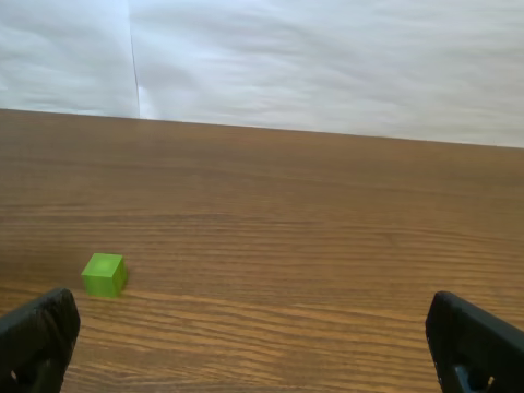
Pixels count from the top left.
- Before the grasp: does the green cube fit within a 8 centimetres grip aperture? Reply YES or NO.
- YES
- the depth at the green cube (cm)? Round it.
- 31 centimetres
